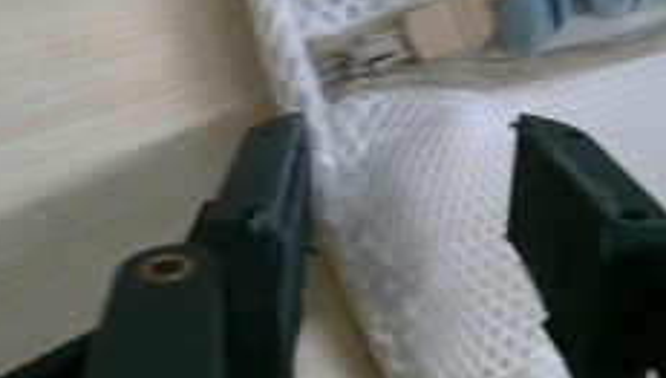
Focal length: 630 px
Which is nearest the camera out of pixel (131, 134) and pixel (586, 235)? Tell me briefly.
Of the two, pixel (131, 134) and pixel (586, 235), the one nearest the camera is pixel (586, 235).
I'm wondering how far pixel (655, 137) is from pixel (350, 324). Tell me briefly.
The direct distance between pixel (350, 324) and pixel (655, 137) works out to 12.8 cm.
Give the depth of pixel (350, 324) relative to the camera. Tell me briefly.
The depth of pixel (350, 324) is 11.1 cm.
